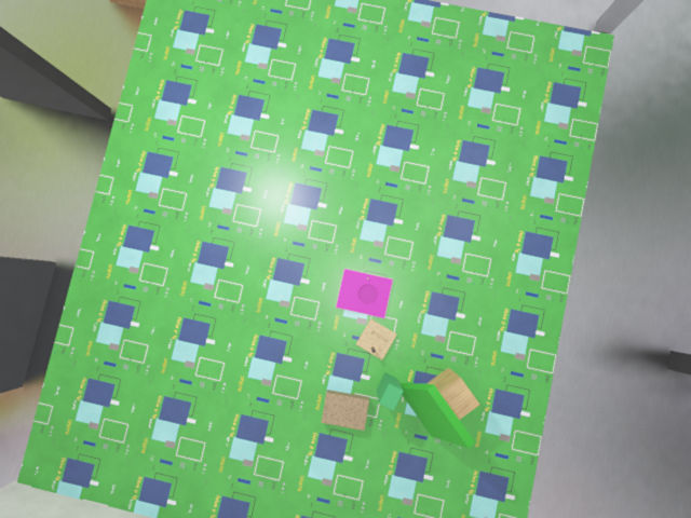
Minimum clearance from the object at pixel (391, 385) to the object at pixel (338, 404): 2.3 cm
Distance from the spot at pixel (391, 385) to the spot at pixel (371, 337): 13.5 cm
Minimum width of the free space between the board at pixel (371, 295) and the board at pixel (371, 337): 0.8 cm
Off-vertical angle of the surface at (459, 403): 90 degrees
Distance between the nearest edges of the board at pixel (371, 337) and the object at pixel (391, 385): 2.9 cm
